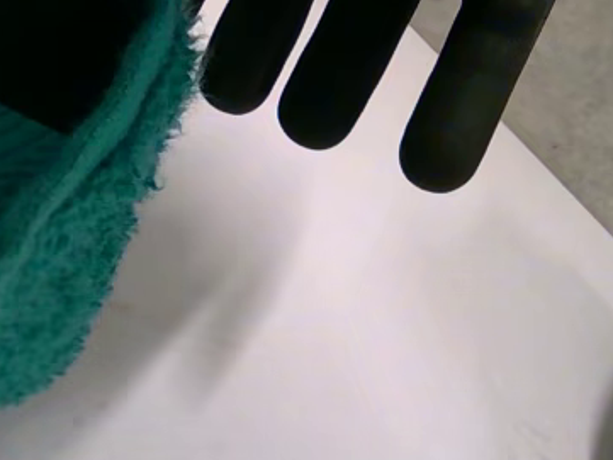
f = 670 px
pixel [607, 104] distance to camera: 590 mm
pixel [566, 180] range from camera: 627 mm
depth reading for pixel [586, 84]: 588 mm
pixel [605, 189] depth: 621 mm
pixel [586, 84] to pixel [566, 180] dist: 89 mm
